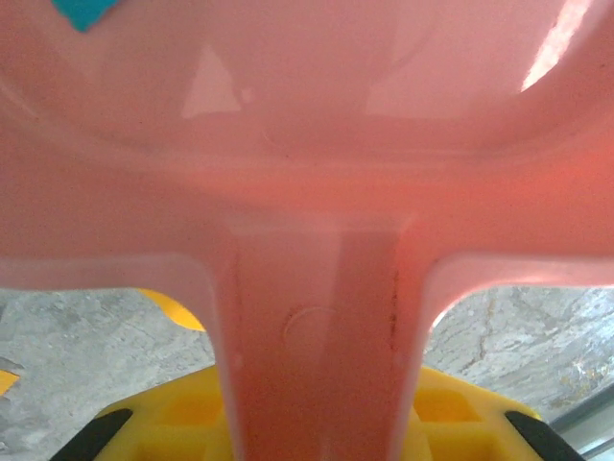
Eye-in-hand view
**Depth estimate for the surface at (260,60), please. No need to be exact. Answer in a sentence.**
The camera sees the surface at (260,60) at a depth of 7 cm.

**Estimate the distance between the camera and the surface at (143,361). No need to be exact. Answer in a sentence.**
Looking through the camera, the surface at (143,361) is about 15 cm away.

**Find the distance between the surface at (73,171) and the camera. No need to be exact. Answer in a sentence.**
From the lens, the surface at (73,171) is about 6 cm away.

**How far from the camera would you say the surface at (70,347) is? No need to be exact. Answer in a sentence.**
The distance between the lens and the surface at (70,347) is 15 cm.

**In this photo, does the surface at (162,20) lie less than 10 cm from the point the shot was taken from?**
yes

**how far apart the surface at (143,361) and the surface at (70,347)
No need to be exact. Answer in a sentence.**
Taking depth into account, the surface at (143,361) and the surface at (70,347) are 3 cm apart.

